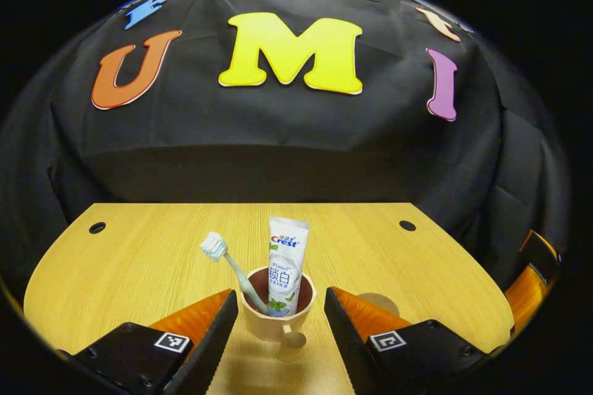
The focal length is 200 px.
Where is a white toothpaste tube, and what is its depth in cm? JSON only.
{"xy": [288, 275], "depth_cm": 14.8}
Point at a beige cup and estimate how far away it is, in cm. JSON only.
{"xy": [271, 329], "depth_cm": 15.1}
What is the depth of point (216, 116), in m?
0.350
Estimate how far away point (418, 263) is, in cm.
30.7
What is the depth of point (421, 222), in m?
0.443
